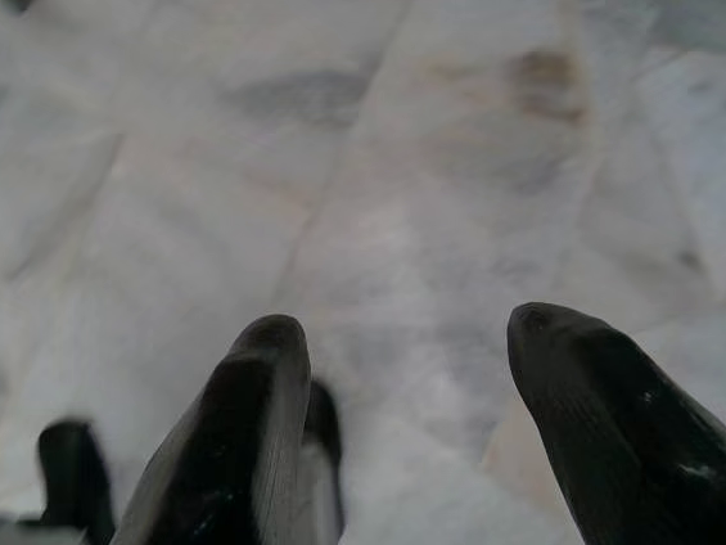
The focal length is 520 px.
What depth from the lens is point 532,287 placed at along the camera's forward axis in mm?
647

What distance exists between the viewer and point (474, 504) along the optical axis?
604 millimetres

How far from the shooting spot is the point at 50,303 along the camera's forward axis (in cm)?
65.8

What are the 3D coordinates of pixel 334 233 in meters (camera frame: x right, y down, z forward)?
(-0.035, -0.049, 0.660)

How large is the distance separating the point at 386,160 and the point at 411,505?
1.394 ft

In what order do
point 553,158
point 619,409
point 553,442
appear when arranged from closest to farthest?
point 619,409 < point 553,442 < point 553,158

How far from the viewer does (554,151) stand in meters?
0.685

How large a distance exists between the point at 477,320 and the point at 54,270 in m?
0.543

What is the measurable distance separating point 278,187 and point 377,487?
1.281 feet

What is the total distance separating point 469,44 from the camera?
29.22 inches

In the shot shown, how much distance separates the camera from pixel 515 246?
0.655 metres

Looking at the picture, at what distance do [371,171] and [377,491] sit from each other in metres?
0.393

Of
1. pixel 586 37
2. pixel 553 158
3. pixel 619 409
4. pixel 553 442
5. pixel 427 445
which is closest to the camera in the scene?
pixel 619 409

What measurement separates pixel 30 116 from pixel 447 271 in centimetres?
65.0

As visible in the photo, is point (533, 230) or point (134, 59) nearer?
point (533, 230)

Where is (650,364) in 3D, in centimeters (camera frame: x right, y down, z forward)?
(3.9, 1.2, 7.0)

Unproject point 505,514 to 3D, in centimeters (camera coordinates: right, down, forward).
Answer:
(16.5, 28.1, 60.1)

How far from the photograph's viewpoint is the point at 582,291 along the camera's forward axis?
0.647m

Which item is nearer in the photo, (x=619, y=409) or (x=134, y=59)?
(x=619, y=409)

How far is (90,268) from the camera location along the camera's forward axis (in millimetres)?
665

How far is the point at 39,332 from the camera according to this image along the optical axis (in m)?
0.653

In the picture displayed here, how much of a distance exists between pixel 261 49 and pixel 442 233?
15.12 inches

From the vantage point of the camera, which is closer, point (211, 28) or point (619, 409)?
point (619, 409)
